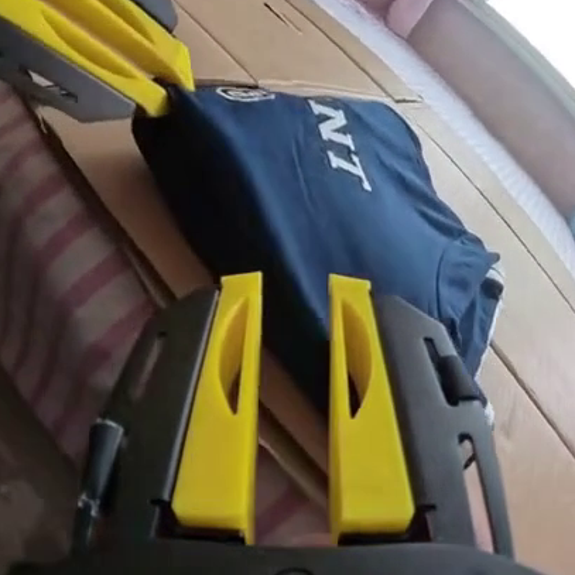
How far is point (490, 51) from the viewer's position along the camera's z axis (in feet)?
18.715

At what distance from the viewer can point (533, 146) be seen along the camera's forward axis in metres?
5.935

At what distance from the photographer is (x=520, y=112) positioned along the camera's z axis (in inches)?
230.21

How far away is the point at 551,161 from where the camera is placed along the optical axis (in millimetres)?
5840

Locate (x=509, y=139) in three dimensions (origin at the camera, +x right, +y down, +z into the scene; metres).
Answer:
(3.942, -2.667, 6.124)

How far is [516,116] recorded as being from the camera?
5.907m

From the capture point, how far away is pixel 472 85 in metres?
6.109

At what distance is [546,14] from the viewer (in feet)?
16.765

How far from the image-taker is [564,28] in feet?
16.435

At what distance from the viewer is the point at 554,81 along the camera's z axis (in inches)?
209.45
